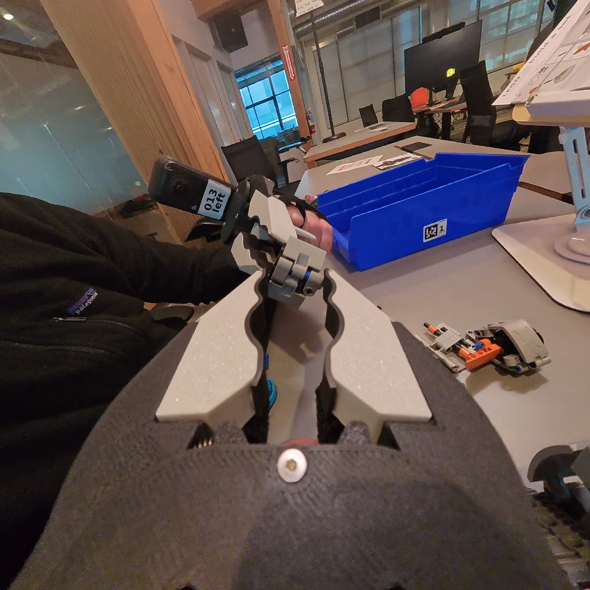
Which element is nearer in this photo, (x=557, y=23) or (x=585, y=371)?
(x=585, y=371)

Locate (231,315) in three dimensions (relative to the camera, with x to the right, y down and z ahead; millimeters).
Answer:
(-24, 8, 95)

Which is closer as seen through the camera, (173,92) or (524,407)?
(524,407)

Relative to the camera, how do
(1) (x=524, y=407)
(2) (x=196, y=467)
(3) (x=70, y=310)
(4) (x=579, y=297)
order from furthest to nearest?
(3) (x=70, y=310)
(4) (x=579, y=297)
(1) (x=524, y=407)
(2) (x=196, y=467)

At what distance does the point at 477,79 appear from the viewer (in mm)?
1976

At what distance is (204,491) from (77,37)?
34.65 inches

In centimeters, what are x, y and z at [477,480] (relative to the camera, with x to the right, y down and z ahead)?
(3.8, 3.8, 5.1)

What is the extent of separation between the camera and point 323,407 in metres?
0.247

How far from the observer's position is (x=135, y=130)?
2.030 feet

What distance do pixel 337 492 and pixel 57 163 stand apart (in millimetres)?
3095

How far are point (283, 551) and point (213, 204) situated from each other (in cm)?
29.8

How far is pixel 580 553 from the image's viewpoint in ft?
0.324

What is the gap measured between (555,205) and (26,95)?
3.301m

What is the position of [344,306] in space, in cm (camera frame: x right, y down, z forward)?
(2.0, 0.5, 10.2)

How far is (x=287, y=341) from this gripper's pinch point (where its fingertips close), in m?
0.210

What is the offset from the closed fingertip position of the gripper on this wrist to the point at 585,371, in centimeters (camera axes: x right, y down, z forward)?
(24.4, 7.9, 5.6)

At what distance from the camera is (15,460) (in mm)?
215

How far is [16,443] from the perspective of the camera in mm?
217

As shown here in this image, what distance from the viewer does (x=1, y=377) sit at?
0.220 metres

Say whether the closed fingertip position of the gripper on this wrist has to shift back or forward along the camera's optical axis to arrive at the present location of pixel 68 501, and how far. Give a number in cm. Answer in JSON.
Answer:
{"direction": "back", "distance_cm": 10.5}

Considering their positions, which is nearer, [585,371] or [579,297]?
[585,371]

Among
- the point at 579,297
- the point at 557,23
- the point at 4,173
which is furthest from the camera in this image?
the point at 4,173

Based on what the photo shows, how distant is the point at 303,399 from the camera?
0.864 feet

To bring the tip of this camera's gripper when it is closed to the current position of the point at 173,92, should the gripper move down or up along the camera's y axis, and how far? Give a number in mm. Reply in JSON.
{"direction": "up", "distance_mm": 474}

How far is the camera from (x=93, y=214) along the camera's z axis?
2.334 metres

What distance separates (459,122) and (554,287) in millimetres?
5881

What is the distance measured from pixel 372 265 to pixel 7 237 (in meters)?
0.484
